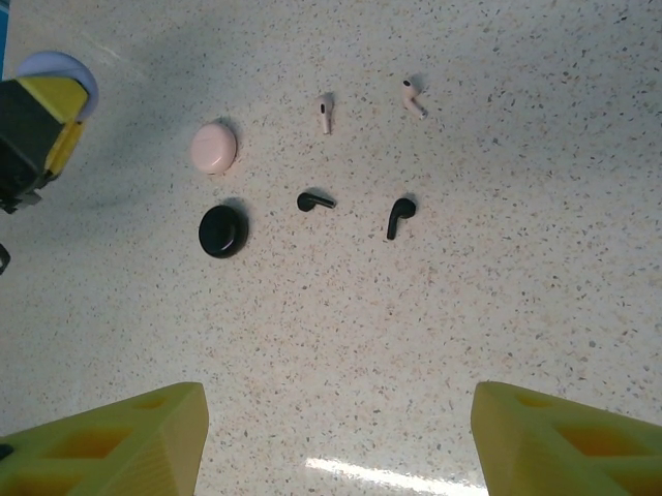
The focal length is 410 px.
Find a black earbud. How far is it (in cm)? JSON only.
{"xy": [403, 209], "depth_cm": 29.4}
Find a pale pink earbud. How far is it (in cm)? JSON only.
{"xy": [410, 92], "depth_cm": 30.1}
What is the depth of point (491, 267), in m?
0.27
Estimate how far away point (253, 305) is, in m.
0.36
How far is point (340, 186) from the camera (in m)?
0.33
